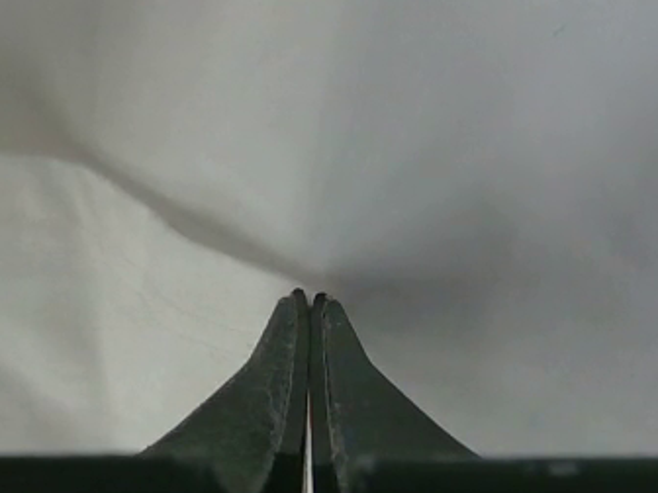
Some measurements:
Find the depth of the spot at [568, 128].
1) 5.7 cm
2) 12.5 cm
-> 2)
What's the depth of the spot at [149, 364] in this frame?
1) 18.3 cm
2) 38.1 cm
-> 1)
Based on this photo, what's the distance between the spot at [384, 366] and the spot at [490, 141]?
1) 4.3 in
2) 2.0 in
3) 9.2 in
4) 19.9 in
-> 2)
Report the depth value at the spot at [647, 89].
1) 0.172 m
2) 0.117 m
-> 2)
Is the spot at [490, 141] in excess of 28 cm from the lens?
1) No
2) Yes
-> 1)
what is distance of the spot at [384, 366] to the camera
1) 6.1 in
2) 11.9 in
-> 1)
